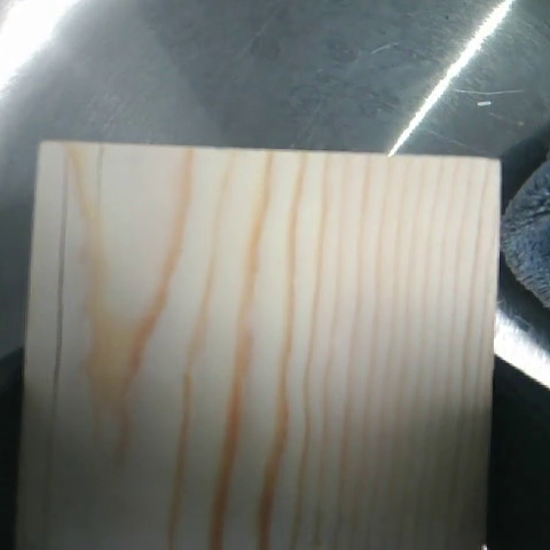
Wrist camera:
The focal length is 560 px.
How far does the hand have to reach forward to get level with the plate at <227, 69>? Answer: 9.4 cm
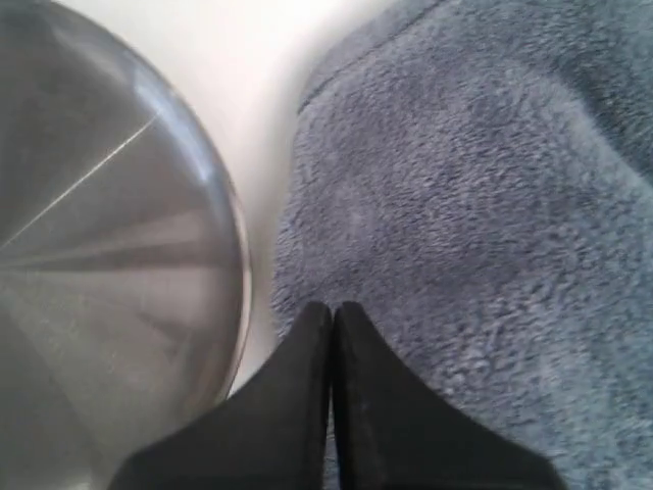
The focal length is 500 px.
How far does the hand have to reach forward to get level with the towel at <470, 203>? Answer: 6.4 cm
